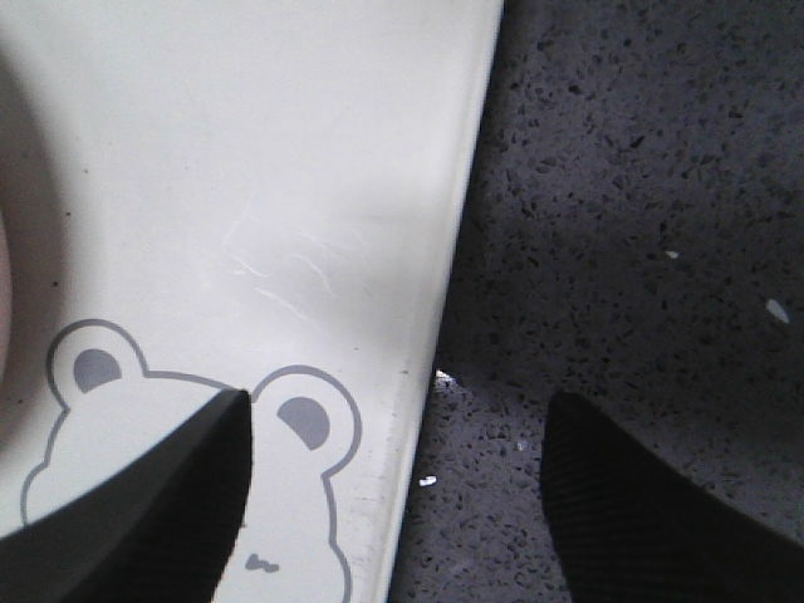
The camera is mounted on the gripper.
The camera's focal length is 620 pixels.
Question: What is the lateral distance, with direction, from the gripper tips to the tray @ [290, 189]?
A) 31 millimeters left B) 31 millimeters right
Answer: A

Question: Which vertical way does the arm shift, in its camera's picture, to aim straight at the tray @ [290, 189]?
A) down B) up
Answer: B

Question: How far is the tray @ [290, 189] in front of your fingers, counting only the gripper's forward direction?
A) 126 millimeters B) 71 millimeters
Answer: B

